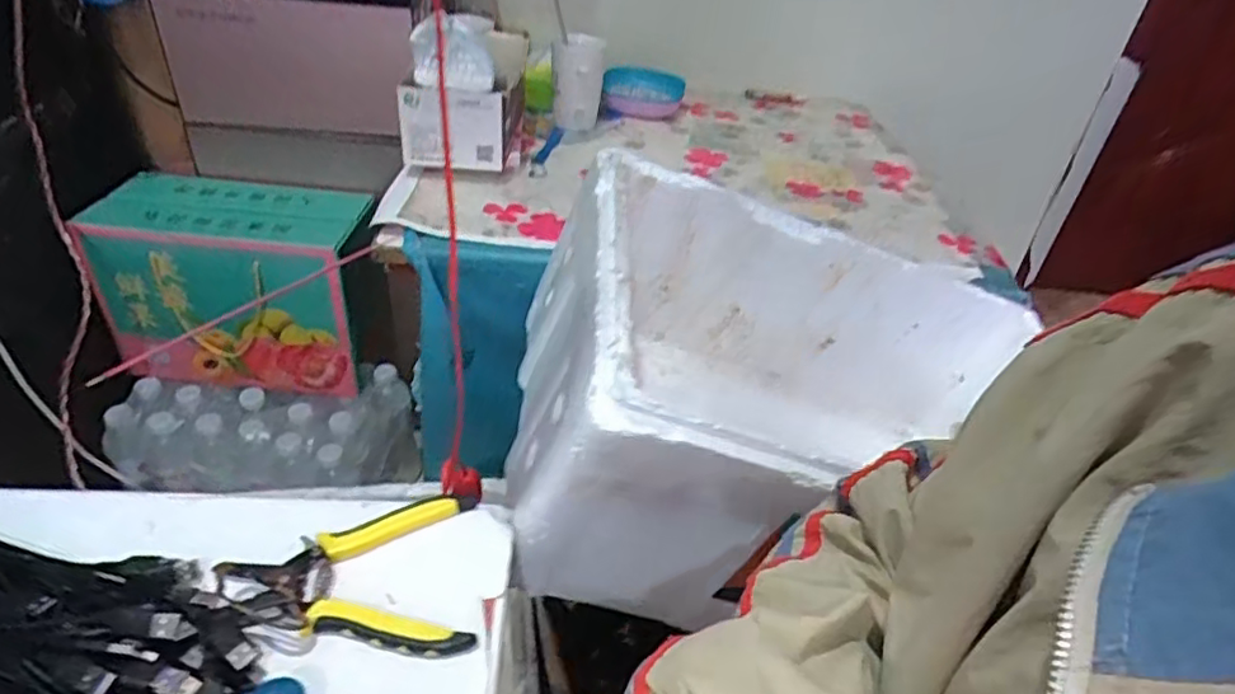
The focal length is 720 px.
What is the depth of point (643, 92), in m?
1.121
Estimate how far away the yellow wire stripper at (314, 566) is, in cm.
46.0
